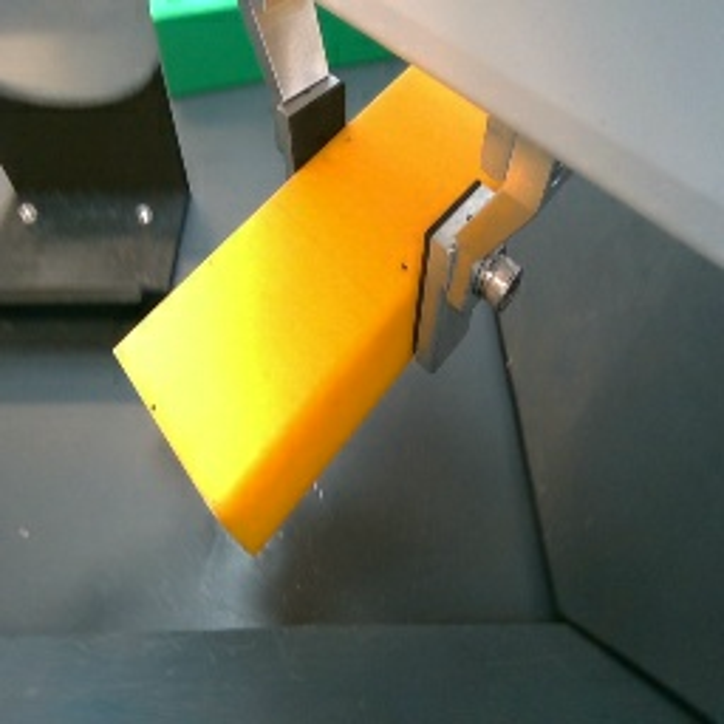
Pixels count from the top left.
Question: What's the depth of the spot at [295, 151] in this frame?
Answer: Somewhere near 149 mm.

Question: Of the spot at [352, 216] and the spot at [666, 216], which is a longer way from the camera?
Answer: The spot at [352, 216] is the more distant one.

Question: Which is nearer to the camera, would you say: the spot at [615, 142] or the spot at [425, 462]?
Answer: It looks like the spot at [615, 142] is nearer.

